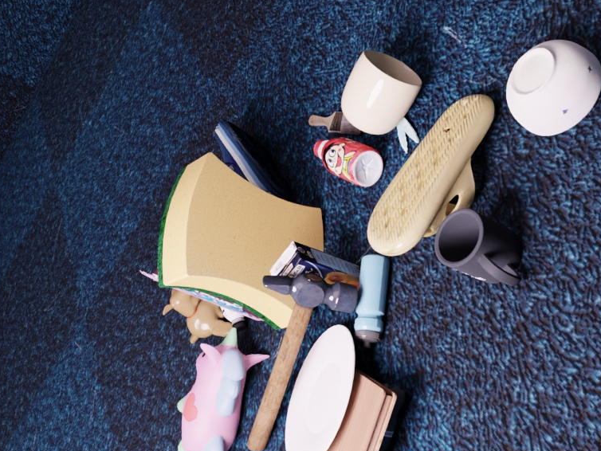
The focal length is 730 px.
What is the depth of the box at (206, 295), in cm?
121.4
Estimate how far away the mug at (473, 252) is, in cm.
86.0
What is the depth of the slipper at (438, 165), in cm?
95.6
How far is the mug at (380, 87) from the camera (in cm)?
107.3
